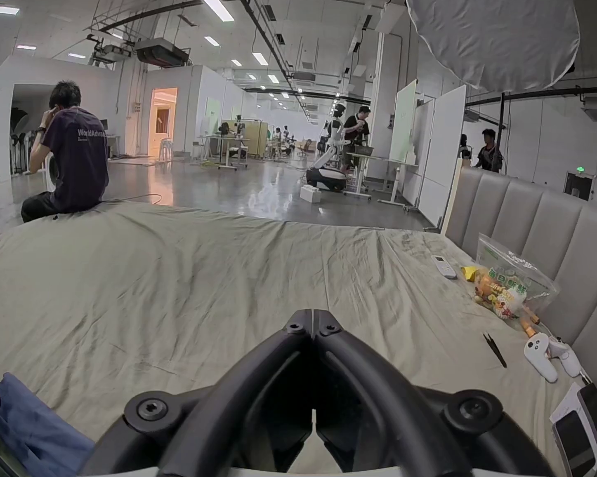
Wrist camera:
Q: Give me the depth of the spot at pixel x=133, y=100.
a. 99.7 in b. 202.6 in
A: b
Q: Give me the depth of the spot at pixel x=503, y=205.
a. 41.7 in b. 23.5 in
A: b
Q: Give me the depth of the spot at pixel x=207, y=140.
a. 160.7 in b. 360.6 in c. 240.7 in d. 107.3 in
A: c
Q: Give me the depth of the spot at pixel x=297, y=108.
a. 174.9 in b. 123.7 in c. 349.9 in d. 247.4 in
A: d
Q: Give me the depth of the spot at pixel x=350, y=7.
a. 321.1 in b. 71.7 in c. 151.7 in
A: c
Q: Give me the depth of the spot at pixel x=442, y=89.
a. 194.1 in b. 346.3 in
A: a
